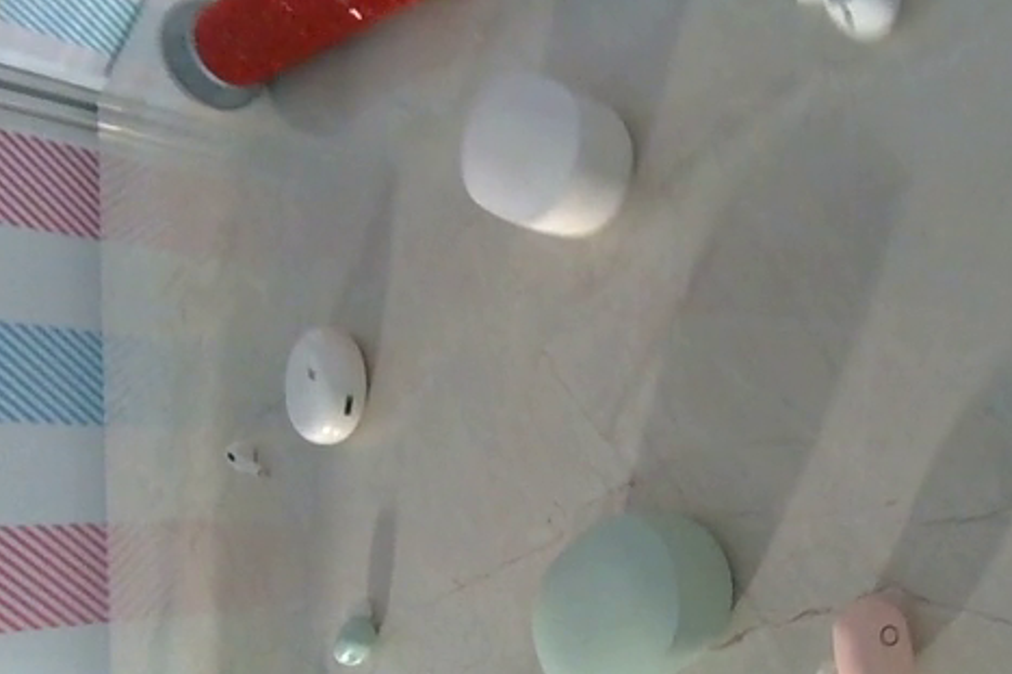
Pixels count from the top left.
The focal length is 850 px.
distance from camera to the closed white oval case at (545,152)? about 231 millimeters
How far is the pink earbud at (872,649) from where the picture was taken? about 173 millimeters
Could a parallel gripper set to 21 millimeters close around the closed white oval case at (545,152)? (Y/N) N
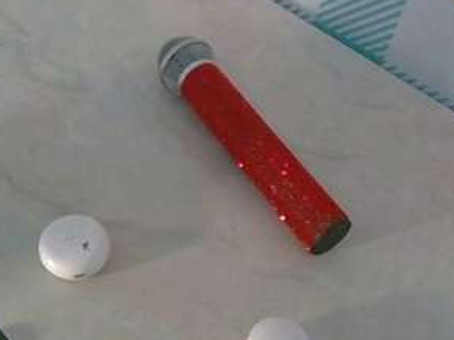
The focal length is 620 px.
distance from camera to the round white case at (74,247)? about 422 millimeters
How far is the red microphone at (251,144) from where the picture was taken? about 474 millimeters
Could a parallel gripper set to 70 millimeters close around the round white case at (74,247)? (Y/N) Y
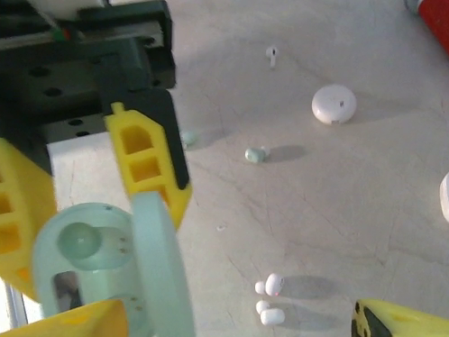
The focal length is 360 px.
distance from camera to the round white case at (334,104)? about 394 millimeters
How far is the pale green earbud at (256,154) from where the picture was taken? about 391 millimeters
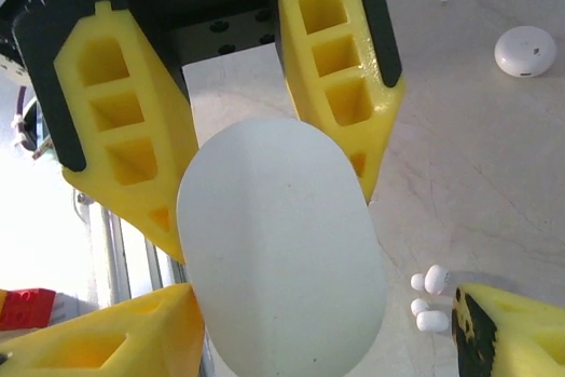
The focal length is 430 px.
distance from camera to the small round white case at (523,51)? about 361 millimeters
